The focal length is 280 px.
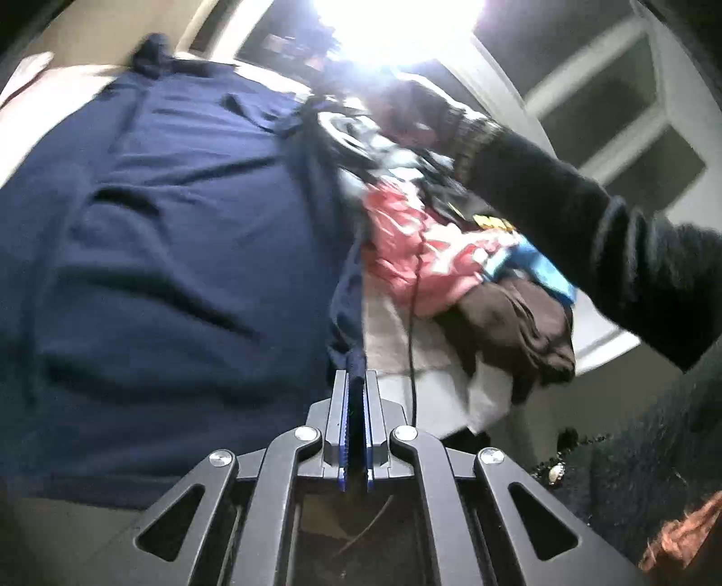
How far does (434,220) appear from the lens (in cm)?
34.4

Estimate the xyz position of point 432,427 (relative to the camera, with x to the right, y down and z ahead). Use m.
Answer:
(0.070, 0.118, 0.235)

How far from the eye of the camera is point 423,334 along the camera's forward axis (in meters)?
0.297

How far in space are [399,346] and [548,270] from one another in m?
0.251

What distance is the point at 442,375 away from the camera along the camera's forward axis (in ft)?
0.918

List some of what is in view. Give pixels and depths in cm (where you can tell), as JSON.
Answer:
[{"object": "navy blue shirt", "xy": [158, 253]}, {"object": "pink garment", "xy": [415, 257], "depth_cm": 30.2}, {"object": "dark sleeve", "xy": [587, 235]}]

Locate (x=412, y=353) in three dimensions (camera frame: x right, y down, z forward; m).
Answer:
(0.054, 0.052, 0.271)

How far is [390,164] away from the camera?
1.196 ft

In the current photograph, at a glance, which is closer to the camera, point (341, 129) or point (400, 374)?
point (400, 374)

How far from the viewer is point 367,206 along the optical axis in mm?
314

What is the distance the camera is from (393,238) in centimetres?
30.0

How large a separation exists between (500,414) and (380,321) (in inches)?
6.92

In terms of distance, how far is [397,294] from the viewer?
290 millimetres

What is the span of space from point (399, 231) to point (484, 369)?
183 millimetres

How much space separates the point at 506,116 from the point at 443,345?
101.2 centimetres

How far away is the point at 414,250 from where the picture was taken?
30.3cm

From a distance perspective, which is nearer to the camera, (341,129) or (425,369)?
(425,369)
